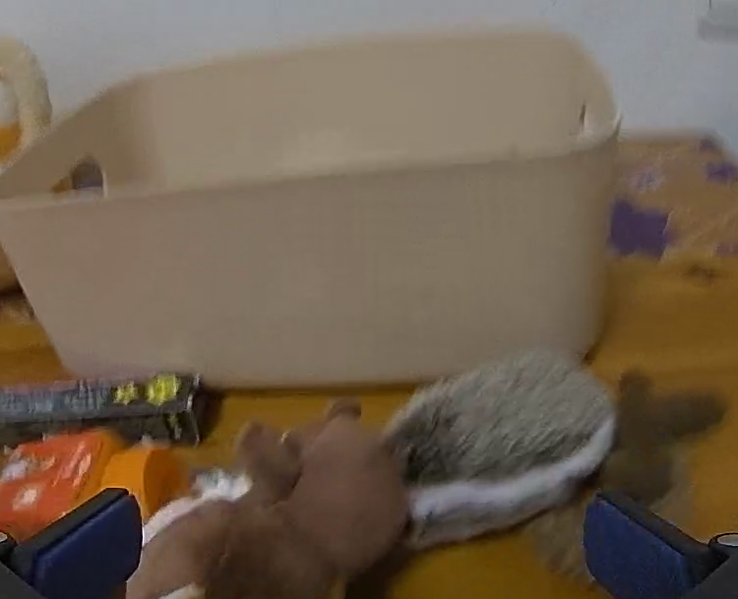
**Which one is more distant from the lens: the point at (61, 140) or the point at (46, 434)?**
I think the point at (61, 140).

**Which is nearer to us in this shot, the point at (385, 244) or the point at (357, 388)?**
The point at (385, 244) is nearer the lens.

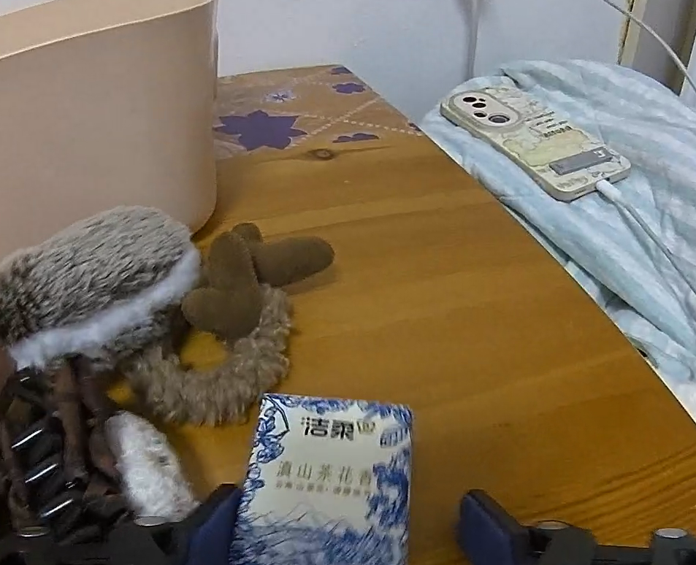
**Which one is more distant from the lens: the point at (676, 491) or the point at (19, 466)?**
I think the point at (676, 491).

**Which is nearer to us in this shot, the point at (190, 472) or the point at (677, 283)?**
The point at (190, 472) is nearer the lens.

